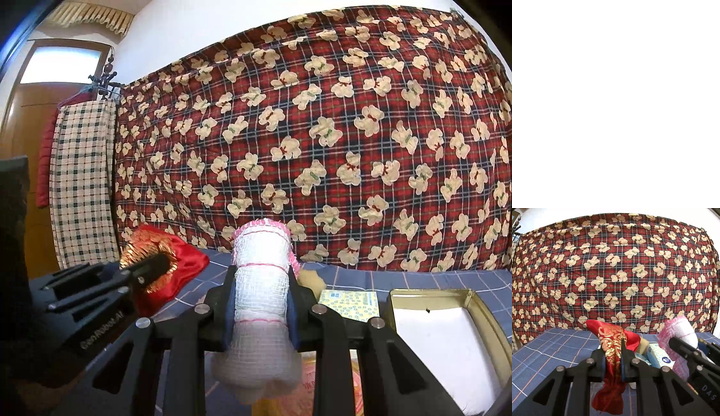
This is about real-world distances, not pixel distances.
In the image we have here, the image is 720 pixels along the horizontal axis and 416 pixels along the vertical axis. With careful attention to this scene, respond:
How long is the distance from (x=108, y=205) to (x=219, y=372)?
3.431 ft

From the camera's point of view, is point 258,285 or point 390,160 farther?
point 390,160

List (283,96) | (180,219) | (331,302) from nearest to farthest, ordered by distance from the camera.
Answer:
(331,302) → (283,96) → (180,219)

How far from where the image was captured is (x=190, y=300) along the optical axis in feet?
1.138

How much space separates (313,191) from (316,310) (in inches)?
15.76

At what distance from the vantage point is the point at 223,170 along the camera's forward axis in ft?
1.744

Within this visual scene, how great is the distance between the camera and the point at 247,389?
2.41 inches

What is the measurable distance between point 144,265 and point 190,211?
526mm

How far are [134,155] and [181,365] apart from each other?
973 mm

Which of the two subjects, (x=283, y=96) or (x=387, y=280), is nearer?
(x=387, y=280)

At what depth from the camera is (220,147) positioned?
523 mm

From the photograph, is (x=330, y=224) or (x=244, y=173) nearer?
(x=330, y=224)

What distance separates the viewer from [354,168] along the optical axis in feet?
1.303

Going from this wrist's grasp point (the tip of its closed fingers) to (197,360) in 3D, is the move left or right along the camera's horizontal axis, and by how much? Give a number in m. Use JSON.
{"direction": "left", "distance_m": 0.021}

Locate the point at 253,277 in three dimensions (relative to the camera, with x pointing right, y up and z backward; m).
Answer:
(-0.002, -0.029, -0.098)

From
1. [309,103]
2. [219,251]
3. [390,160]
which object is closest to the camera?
[390,160]

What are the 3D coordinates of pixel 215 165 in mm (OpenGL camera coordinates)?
(-121, 159, -540)

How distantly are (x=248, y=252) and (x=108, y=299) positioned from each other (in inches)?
3.33

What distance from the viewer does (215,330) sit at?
7.0 centimetres

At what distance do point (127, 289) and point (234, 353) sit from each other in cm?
6.9

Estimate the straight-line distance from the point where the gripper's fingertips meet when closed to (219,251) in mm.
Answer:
510

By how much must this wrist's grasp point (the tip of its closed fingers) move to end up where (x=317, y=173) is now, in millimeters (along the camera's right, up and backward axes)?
(135, 146, -303)

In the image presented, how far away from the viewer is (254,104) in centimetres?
47.1

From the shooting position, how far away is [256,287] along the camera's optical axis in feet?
0.309

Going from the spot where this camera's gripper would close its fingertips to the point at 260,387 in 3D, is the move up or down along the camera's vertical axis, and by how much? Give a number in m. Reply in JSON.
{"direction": "down", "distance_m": 0.035}

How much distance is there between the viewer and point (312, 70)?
1.284 ft

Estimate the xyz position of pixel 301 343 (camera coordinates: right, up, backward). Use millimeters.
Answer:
(17, -48, -66)
